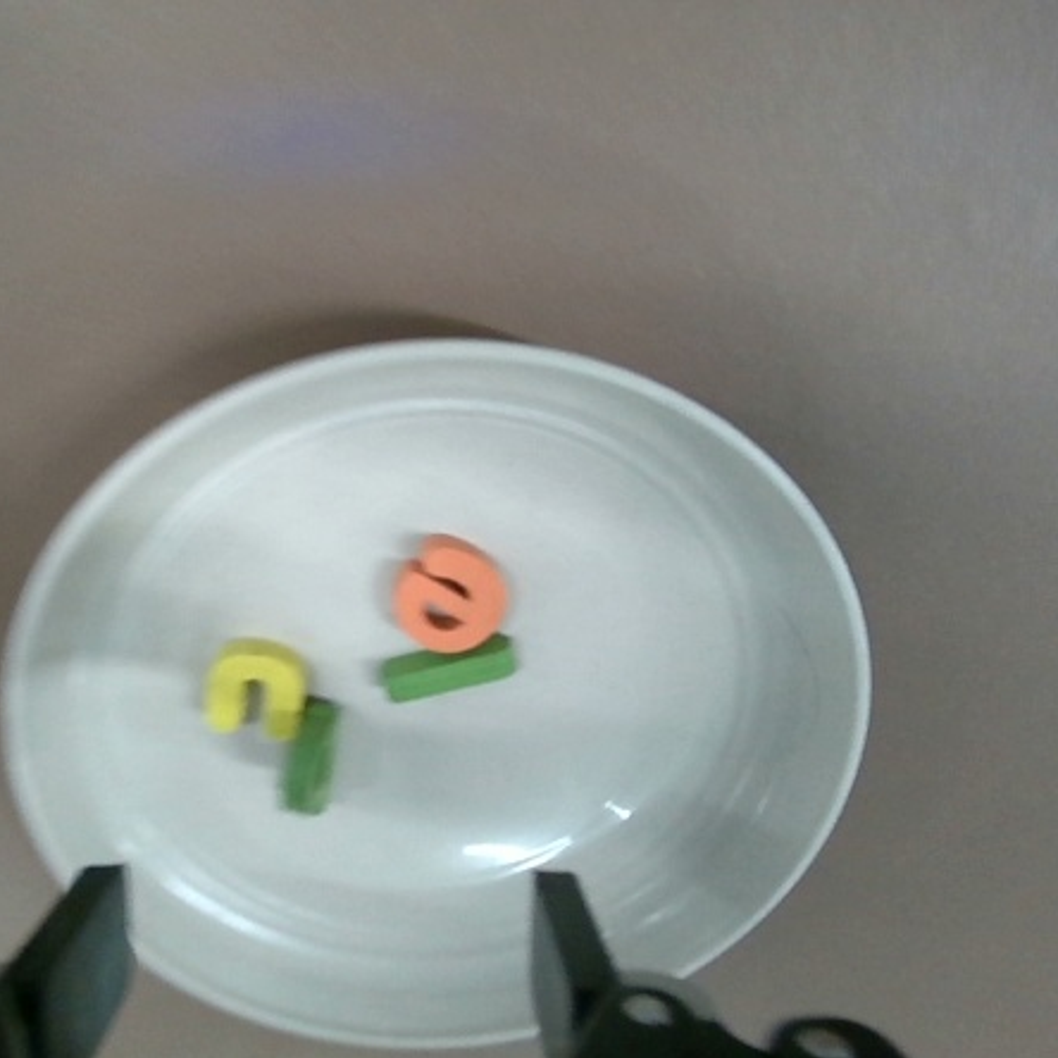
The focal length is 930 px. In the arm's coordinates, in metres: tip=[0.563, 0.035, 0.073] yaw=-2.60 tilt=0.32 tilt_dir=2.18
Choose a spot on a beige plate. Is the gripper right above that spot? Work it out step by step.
Beige plate: pixel (699, 549)
Where the gripper would land: (343, 687)
Gap right in the image ≈ 0.083 m
Gap up in the image ≈ 0.037 m
Image right, in the arm's axes = (cos(yaw), sin(yaw)) = (cos(-2.60), sin(-2.60)) = (-0.857, -0.516)
Image up, in the arm's axes = (-sin(yaw), cos(yaw)) = (0.516, -0.857)
Move = gap right × image right + gap up × image up = 0.083 × (-0.857, -0.516) + 0.037 × (0.516, -0.857) = (-0.052, -0.075) m
Target = tip + move = (0.563, 0.035) + (-0.052, -0.075) = (0.511, -0.040) m
Length of the move = √((-0.052)² + (-0.075)²) = 0.091 m
Lined up (within 0.02 m)? 0.091 ≥ 0.02, so no
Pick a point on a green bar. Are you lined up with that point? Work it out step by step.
Green bar: pixel (451, 668)
Where the gripper would land: (343, 687)
Gap right in the image ≈ 0.027 m
Gap up in the image ≈ 0.007 m
Image right, in the arm's axes = (cos(yaw), sin(yaw)) = (cos(-2.60), sin(-2.60)) = (-0.857, -0.516)
Image up, in the arm's axes = (-sin(yaw), cos(yaw)) = (0.516, -0.857)
Move = gap right × image right + gap up × image up = 0.027 × (-0.857, -0.516) + 0.007 × (0.516, -0.857) = (-0.020, -0.020) m
Target = tip + move = (0.563, 0.035) + (-0.020, -0.020) = (0.543, 0.015) m
Length of the move = √((-0.020)² + (-0.020)²) = 0.028 m
Lined up (within 0.02 m)? 0.028 ≥ 0.02, so no
